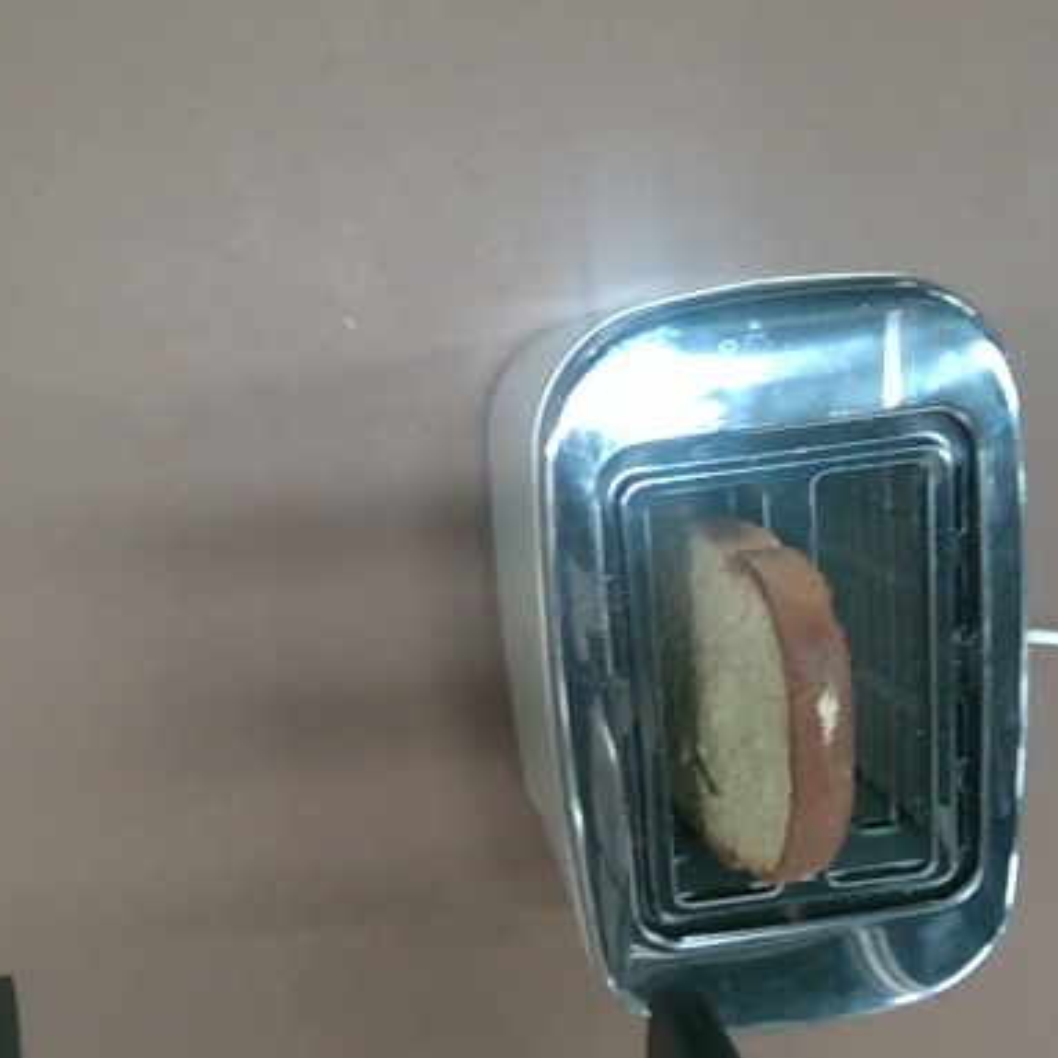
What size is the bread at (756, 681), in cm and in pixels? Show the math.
True size ≈ 10.6 cm
Endpoints: (749, 527), (765, 880)
Size in the image = √((765 - 749)² + (880 - 527)²) = 353 px
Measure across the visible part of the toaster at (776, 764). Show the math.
True size ≈ 24.8 cm
Endpoints: (743, 285), (794, 1023)
Size in the image = √((794 - 743)² + (1023 - 285)²) = 740 px
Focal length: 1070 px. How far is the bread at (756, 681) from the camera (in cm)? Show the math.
Depth = focal length × true size / size in the image = 1070 × 10.6 / 353 = 32.1 cm
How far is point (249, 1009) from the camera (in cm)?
56.6
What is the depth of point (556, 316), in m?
0.49
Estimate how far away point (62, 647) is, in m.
0.52
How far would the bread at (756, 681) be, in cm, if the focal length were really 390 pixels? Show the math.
Depth = focal length × true size / size in the image = 390 × 10.6 / 353 = 11.7 cm
